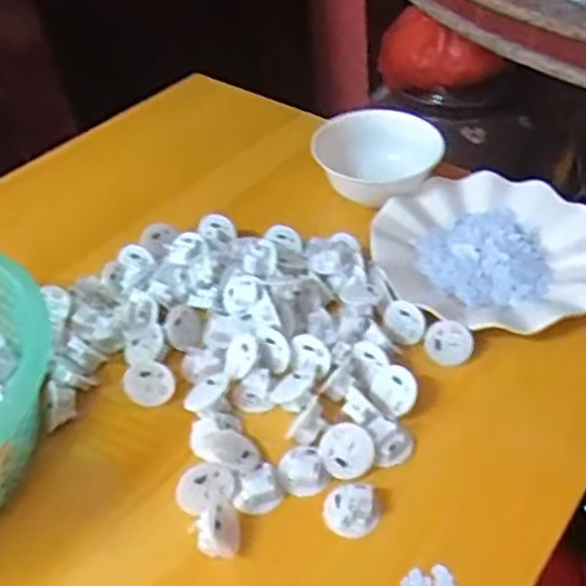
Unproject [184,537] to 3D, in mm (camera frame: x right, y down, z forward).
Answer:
(-61, 139, 436)

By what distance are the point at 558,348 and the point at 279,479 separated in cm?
21.7

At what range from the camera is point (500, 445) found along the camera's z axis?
47.4 centimetres

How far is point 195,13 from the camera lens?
1.346 m

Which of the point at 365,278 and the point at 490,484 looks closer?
the point at 490,484

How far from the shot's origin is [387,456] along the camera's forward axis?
1.505ft

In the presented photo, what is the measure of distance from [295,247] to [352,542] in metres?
0.248

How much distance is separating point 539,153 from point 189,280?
2.867 feet

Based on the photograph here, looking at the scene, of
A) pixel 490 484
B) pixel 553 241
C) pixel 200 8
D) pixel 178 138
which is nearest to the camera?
pixel 490 484

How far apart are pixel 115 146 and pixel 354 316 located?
1.403 ft

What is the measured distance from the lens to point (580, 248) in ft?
1.869

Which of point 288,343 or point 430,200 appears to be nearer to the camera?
point 288,343

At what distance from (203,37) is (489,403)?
1.109 meters

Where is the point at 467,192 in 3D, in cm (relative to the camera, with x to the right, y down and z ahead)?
(15.6, -9.0, 63.4)

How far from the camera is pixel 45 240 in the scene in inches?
33.83

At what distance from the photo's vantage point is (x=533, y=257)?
1.902 feet

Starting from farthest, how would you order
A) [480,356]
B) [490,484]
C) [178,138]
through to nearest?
1. [178,138]
2. [480,356]
3. [490,484]

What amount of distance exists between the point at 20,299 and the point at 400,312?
25.3cm

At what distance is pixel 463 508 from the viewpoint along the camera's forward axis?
1.457 ft

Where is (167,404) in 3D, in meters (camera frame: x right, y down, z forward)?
(-0.083, 0.075, 0.512)

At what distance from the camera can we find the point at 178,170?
847mm

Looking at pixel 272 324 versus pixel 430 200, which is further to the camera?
pixel 430 200

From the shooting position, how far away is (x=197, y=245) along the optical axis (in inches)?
22.87
